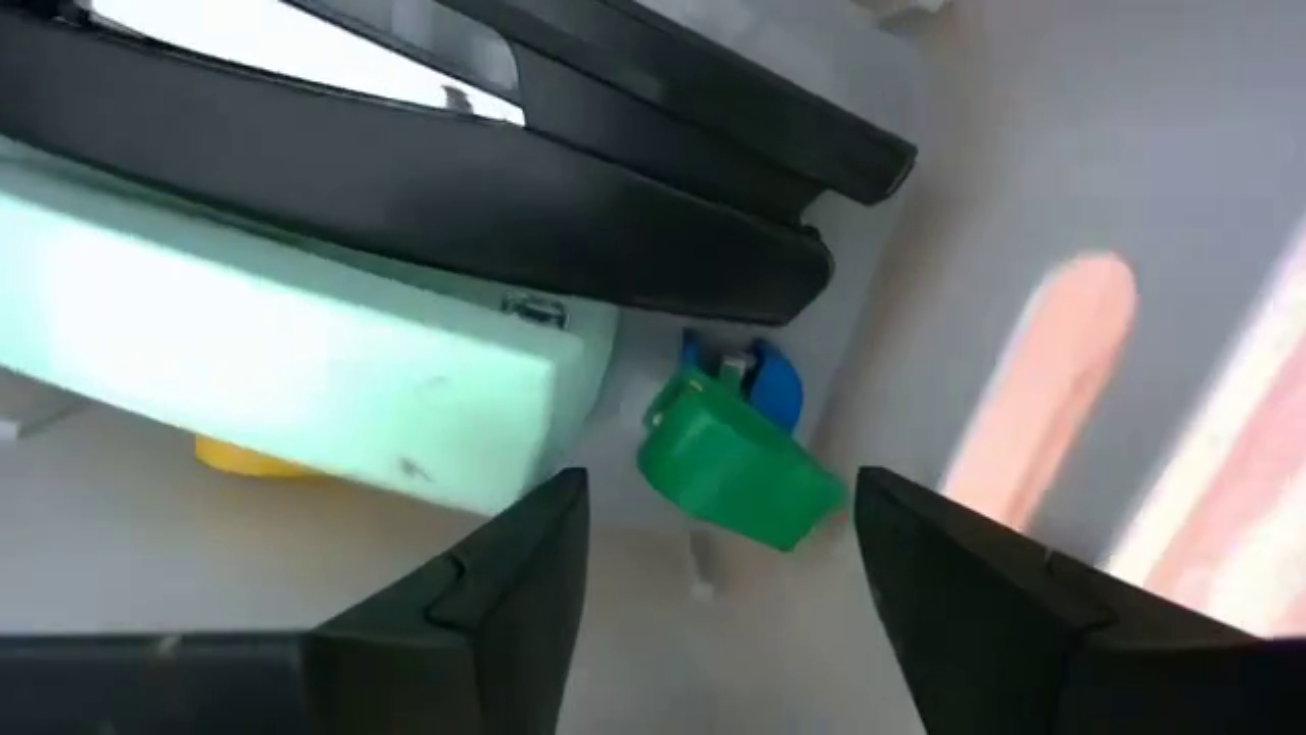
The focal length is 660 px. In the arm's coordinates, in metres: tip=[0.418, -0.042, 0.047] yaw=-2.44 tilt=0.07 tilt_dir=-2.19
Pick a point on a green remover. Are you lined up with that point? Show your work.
Green remover: at (737, 468)
Going straight down, the gripper lands at: (702, 435)
Error right in the picture ~ 0.007 m
Error up in the picture ~ -0.007 m
Picture right, in the arm's axes = (cos(yaw), sin(yaw)) = (cos(-2.44), sin(-2.44)) = (-0.764, -0.645)
Picture up, in the arm's axes = (-sin(yaw), cos(yaw)) = (0.645, -0.764)
Move = error right * picture right + error up * picture up = 0.007 * (-0.764, -0.645) + (-0.007) * (0.645, -0.764) = (-0.010, 0.001) m
Goal = tip + move = (0.418, -0.042) + (-0.010, 0.001) = (0.408, -0.041) m
Distance to move = sqrt((-0.010)**2 + 0.001**2) = 0.010 m
Lined up (within 0.02 m)? 0.010 < 0.02, so yes
